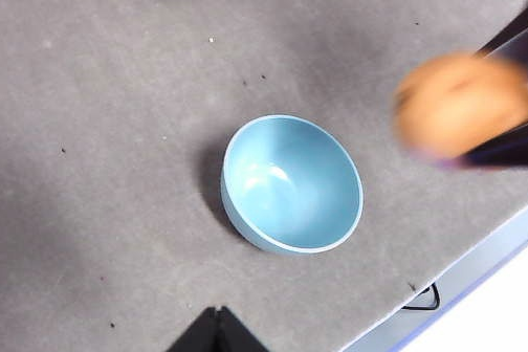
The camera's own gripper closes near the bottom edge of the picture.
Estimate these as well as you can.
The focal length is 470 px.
how far sideways is the potato seen at (464, 103) from the tool tip
Reply in plain English. 95 millimeters to the right, approximately.
Side offset from my fingertips to the bowl seen at (292, 184)? Reply in plain English. Roughly 67 millimeters to the right for the bowl seen at (292, 184).
How far is the potato seen at (464, 103) beyond where the jaws currently end, along the gripper axis? Reply in plain English. The potato seen at (464, 103): 86 millimeters.
Forward distance along the approach axis, fingertips to the bowl seen at (292, 184)? Reply in plain English. Around 307 millimeters forward.
